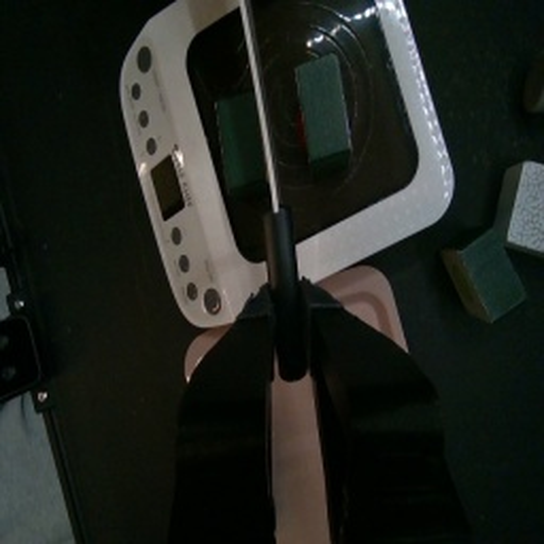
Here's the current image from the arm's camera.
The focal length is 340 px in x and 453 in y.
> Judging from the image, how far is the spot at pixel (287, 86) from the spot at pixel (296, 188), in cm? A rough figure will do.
~5 cm
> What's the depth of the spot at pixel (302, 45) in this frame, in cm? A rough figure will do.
~20 cm
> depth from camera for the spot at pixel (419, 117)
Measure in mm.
~185 mm
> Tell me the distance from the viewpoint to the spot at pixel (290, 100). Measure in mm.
~198 mm
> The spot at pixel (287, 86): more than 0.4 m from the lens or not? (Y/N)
N
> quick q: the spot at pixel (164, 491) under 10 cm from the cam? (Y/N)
N
